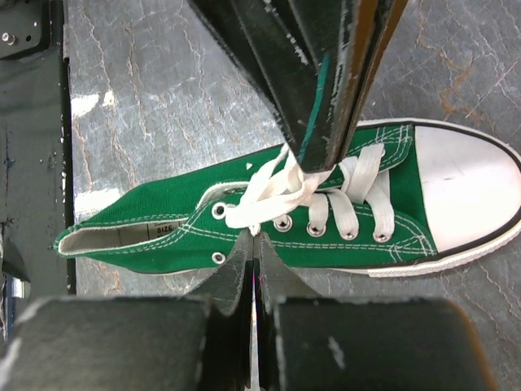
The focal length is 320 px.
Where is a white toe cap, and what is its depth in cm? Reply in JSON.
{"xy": [470, 178], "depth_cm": 16.0}
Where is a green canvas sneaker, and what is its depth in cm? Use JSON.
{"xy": [422, 197], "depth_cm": 16.2}
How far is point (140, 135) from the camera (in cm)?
26.3
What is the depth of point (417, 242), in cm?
16.2
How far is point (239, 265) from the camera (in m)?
0.103
